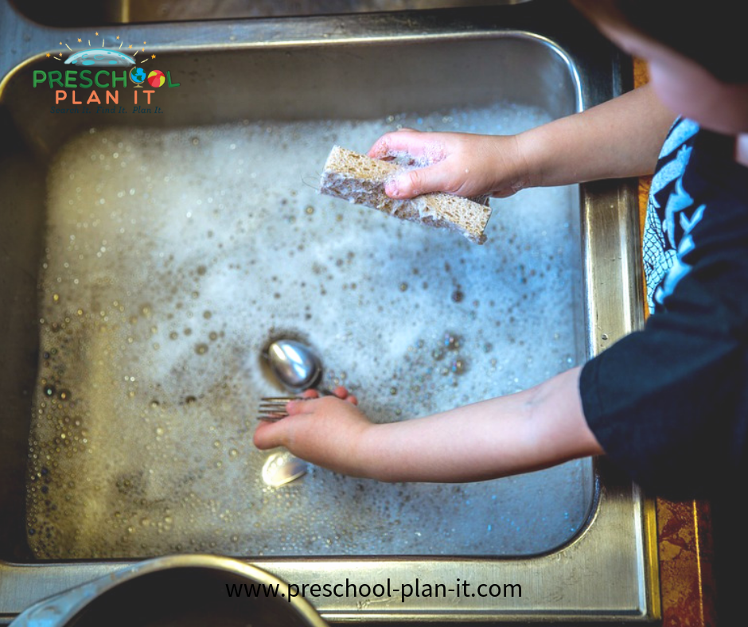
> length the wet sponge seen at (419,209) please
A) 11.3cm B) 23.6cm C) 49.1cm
A
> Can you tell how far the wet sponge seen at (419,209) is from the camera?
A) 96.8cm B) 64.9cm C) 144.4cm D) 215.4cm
B
